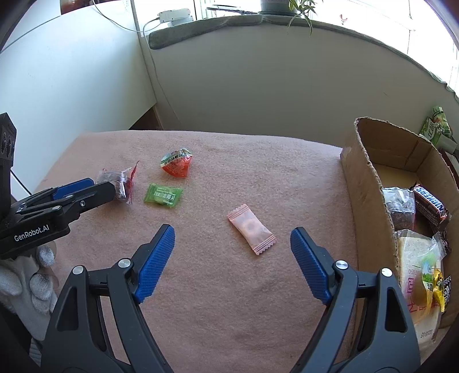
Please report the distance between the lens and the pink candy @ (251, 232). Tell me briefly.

Close to 14.9 centimetres.

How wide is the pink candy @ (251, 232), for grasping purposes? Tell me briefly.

I'd say 2.0 centimetres.

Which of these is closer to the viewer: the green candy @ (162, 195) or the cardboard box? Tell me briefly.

The cardboard box is closer.

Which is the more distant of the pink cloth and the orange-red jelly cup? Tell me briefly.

The orange-red jelly cup is deeper.

